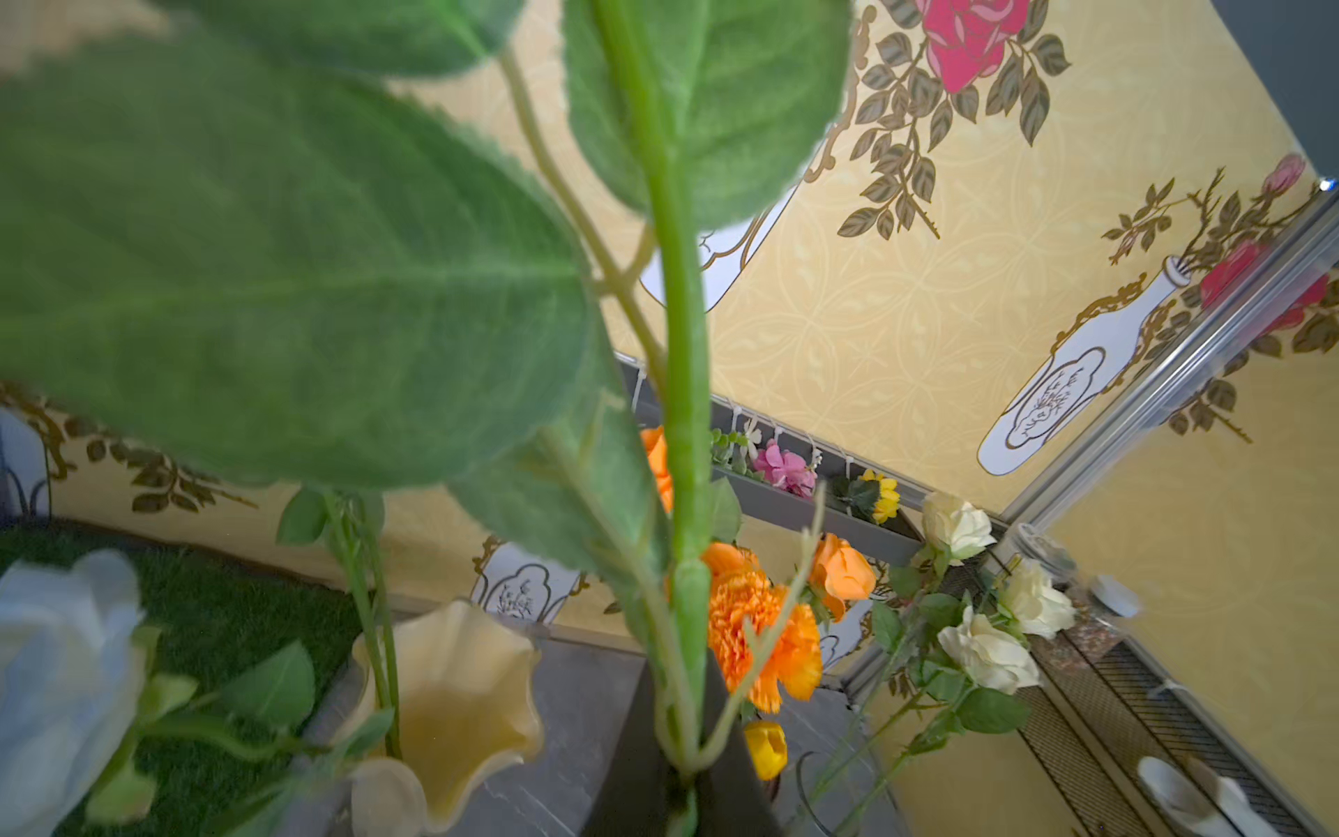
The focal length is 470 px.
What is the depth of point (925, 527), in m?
0.515
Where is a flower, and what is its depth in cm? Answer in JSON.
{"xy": [983, 649], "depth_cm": 42.5}
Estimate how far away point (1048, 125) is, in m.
0.473
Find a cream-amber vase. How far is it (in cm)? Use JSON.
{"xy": [471, 727], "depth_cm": 36.7}
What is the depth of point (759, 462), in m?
0.485
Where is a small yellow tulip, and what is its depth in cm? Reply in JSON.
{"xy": [764, 736], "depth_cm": 32.1}
